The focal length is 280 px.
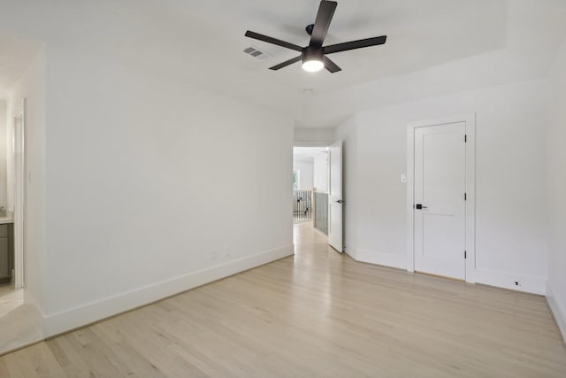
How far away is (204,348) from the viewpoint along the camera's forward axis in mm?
2293

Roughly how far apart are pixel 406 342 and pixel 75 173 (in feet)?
10.8

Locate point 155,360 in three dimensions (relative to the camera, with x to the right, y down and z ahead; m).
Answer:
(-0.97, 1.30, 2.13)

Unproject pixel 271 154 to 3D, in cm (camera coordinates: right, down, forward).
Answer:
(-19, -59, 482)

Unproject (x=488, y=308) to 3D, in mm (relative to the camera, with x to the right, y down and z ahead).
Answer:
(2220, 1289, 3027)

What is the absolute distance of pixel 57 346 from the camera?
2.31 meters

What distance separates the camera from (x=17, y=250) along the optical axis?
3426mm

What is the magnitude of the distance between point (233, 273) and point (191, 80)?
8.78 ft

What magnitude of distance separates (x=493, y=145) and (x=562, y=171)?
111cm

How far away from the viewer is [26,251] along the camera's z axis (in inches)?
116

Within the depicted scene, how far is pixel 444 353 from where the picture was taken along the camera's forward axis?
86.7 inches

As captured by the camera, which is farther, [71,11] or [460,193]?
[460,193]

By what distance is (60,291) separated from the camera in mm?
2520

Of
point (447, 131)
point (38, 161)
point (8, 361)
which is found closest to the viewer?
point (8, 361)

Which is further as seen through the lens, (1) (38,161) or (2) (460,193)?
(2) (460,193)

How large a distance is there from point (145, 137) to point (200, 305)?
1945mm

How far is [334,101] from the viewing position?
185 inches

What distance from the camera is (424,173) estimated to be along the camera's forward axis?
419 centimetres

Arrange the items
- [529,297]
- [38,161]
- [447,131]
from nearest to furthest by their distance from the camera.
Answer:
[38,161]
[529,297]
[447,131]

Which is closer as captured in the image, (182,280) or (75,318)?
(75,318)

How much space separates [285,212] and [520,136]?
3.51m

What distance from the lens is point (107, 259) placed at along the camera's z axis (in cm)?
281

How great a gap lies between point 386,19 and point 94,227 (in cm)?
336
